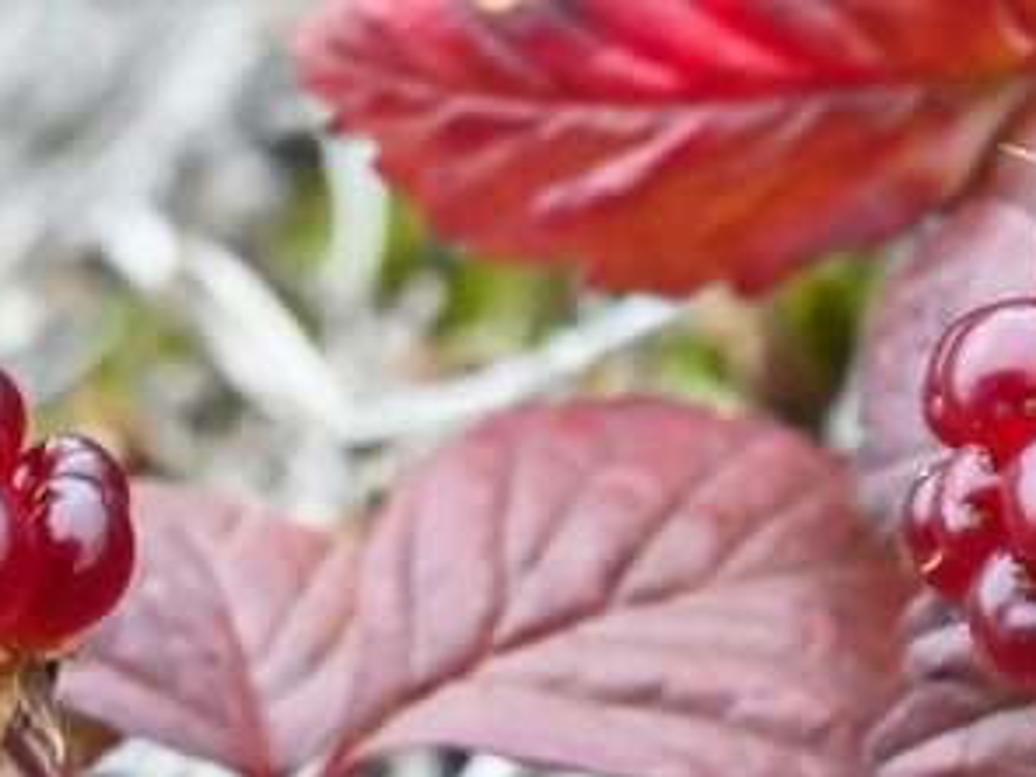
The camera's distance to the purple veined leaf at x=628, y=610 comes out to 11.2 cm.
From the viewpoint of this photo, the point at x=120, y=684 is 10.8 cm away.
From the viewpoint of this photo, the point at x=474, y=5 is 11.6 cm away.
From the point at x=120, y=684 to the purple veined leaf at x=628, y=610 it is 1.4 cm.
